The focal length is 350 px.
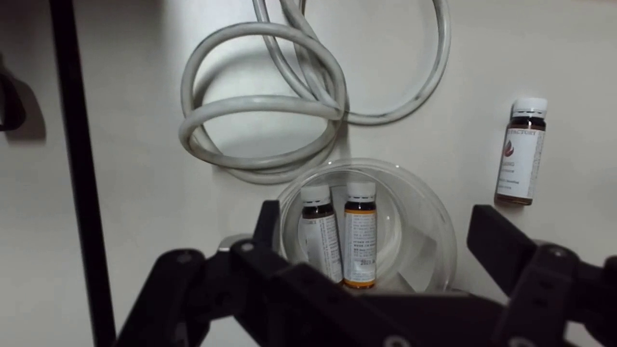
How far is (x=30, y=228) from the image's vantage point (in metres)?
0.28

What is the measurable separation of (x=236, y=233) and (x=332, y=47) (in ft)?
0.53

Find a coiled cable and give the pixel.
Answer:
(265, 103)

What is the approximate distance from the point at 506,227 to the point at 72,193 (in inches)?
11.62

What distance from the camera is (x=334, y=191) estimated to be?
0.28 m

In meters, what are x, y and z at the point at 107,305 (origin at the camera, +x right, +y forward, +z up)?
(-0.162, 0.283, -0.104)

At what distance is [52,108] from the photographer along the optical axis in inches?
10.60

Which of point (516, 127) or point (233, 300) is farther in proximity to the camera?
point (516, 127)

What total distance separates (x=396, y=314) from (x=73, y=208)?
279mm

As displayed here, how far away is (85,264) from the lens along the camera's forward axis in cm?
27.9

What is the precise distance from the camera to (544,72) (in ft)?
0.89

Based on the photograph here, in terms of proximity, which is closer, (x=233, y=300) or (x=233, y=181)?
(x=233, y=300)

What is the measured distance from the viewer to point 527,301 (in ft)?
0.28

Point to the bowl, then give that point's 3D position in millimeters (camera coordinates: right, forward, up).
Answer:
(431, 216), at (96, 281, -33)

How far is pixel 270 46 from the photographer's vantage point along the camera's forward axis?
26.3 centimetres

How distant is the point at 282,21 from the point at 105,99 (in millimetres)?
147

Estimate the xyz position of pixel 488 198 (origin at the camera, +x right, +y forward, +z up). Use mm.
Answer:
(141, 280, -18)

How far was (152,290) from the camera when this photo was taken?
93 mm
